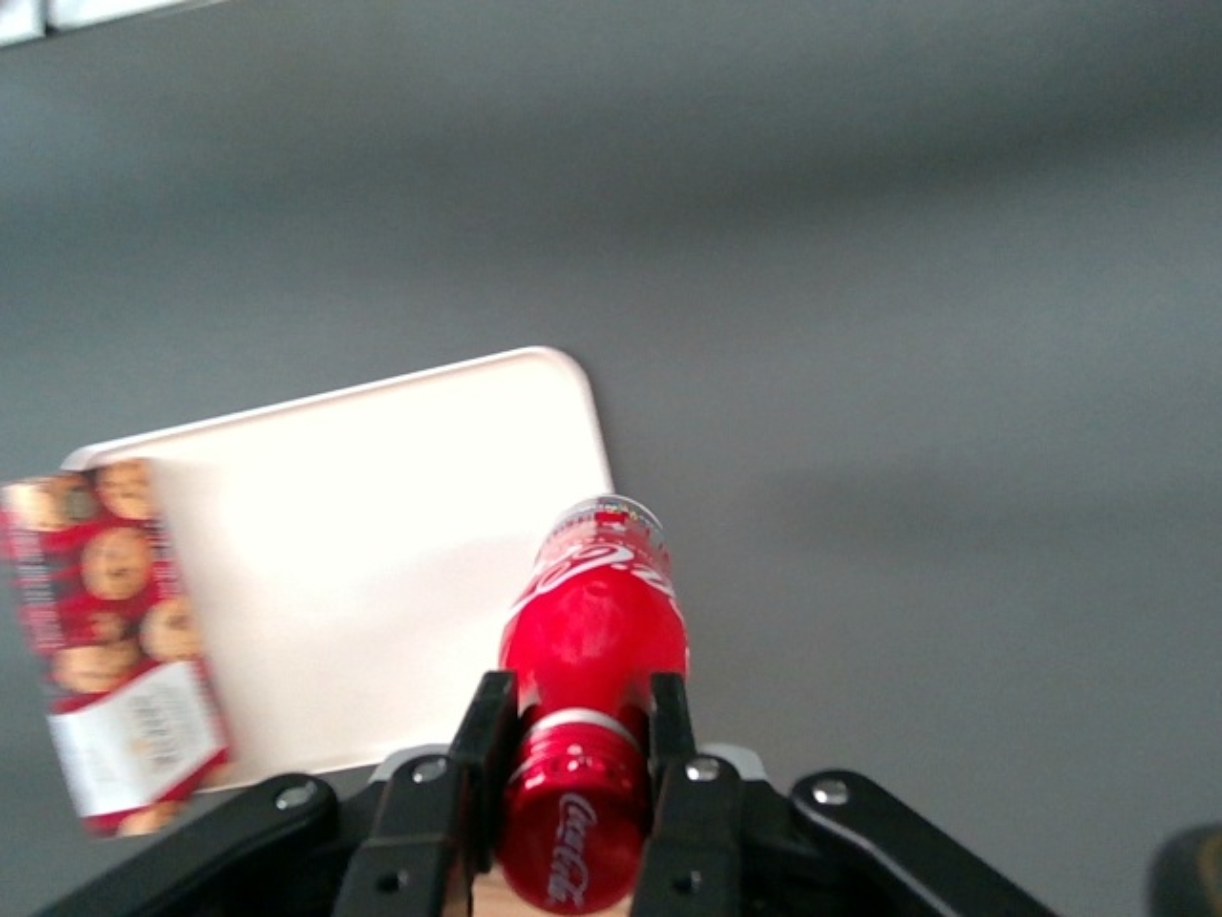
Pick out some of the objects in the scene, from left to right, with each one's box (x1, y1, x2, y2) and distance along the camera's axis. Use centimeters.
- red cookie package: [0, 460, 229, 835]; 45.9 cm
- white tray: [65, 348, 611, 785]; 51.0 cm

